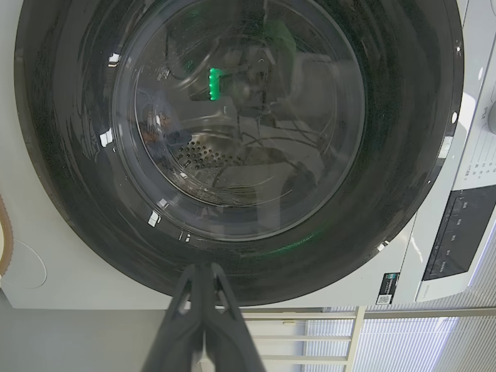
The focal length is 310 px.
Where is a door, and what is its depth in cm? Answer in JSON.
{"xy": [75, 188], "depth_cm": 37.0}
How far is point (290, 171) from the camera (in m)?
0.398
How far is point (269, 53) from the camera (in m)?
0.345
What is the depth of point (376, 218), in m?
0.357
